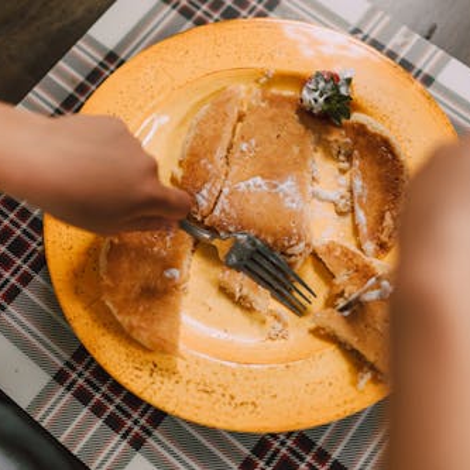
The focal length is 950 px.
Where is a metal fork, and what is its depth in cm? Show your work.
Position in the image: (257, 264)
Edge pixels: (181, 220), (311, 301)
Size in pixels = √((311 − 181)² + (301 − 220)²) = 153 px
Physical size ≈ 9.7 cm
Depth = focal length × physical size ÷ size in pixels = 950 × 9.7 ÷ 153 = 60.2 cm
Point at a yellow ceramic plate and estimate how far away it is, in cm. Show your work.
Position in the image: (215, 322)
Edge pixels: (203, 424), (268, 20)
Size in pixels = √((268 − 203)² + (424 − 20)²) = 409 px
Physical size ≈ 26.0 cm
Depth = focal length × physical size ÷ size in pixels = 950 × 26.0 ÷ 409 = 60.4 cm
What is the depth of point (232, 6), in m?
0.69
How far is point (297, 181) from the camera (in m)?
0.61
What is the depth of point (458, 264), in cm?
40.8
